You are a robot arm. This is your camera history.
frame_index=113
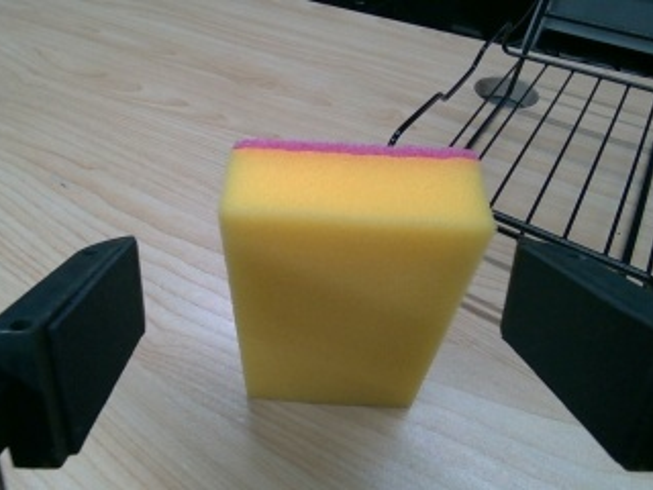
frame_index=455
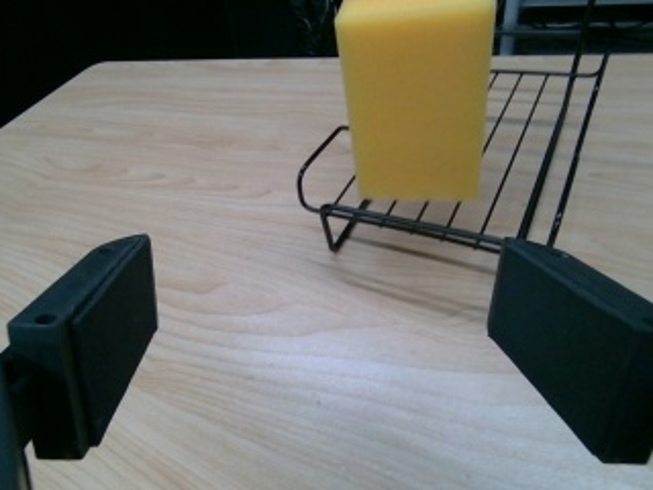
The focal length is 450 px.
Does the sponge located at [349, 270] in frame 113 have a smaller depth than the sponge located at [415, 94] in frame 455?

yep

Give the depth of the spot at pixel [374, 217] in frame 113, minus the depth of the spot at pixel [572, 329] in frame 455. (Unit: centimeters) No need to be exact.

3 centimeters

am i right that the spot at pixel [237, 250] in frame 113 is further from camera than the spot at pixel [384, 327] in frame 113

nope

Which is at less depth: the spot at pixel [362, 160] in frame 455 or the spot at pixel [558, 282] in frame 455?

the spot at pixel [558, 282] in frame 455

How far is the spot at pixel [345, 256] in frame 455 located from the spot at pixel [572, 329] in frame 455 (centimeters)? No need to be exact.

about 22 centimeters

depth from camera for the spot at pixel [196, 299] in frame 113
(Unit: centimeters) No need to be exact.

about 22 centimeters

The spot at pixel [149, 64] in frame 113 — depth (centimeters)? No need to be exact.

about 38 centimeters

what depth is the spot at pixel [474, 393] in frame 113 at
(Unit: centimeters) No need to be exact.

about 20 centimeters

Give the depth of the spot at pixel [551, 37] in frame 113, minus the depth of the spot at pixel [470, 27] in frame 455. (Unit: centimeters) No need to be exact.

129 centimeters

